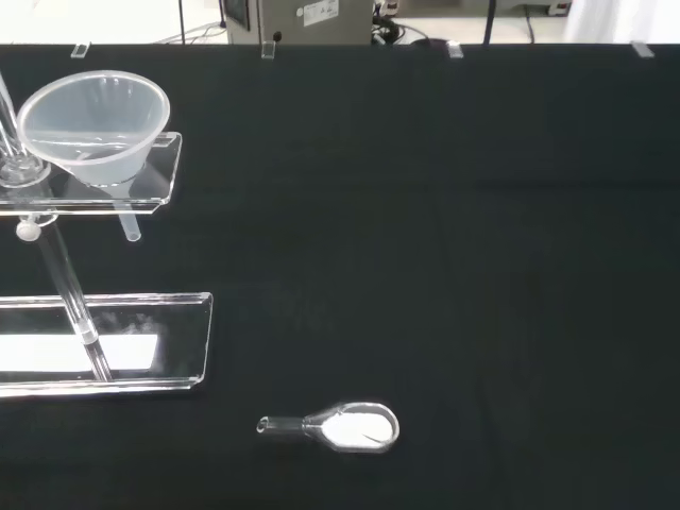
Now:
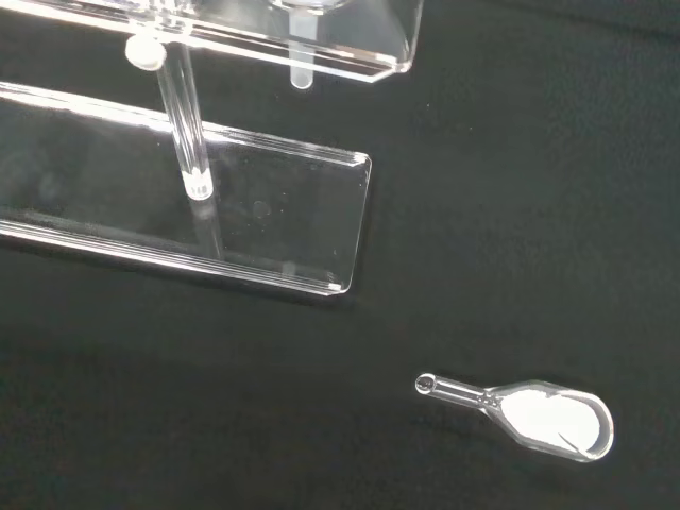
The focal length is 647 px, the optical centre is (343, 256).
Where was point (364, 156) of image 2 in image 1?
[208, 294]
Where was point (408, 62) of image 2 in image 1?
[168, 196]
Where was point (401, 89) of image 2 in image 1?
[229, 250]
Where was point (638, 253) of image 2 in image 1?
[405, 315]
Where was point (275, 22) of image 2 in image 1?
[96, 195]
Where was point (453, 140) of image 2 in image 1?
[269, 273]
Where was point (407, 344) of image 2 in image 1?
[251, 405]
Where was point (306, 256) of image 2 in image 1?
[171, 364]
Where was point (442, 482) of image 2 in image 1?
[285, 489]
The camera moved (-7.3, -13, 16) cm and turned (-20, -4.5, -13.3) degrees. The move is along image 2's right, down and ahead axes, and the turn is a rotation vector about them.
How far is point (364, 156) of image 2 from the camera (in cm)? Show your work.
Same point in image 1: (208, 294)
Lens distortion: small
Without the rotation = (208, 294) rotated by (20, 4.5, 13.3) degrees = (277, 38)
Parallax in y = 38 − 156 = -118 px
Pixels from centre = 38 − 256 = -218 px
Depth = (focal length × move down − pixels from centre × move ahead) / parallax = (647 × (-13) − (-218) × 16) / (-118) = (-8411 − (-3488)) / (-118) = -4923 / (-118) = 41.7 cm
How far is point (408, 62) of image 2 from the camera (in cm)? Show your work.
Same point in image 1: (168, 196)
Lens distortion: small
Without the rotation = (168, 196) rotated by (20, 4.5, 13.3) degrees = (253, -83)
Parallax in x = 253 − 408 = -155 px
Pixels from centre = 253 − 343 = -90 px
Depth = (focal length × move right − pixels from centre × move ahead) / parallax = (647 × (-7.3) − (-90) × 16) / (-155) = (-4723.1 − (-1440)) / (-155) = -3283.1 / (-155) = 21.2 cm
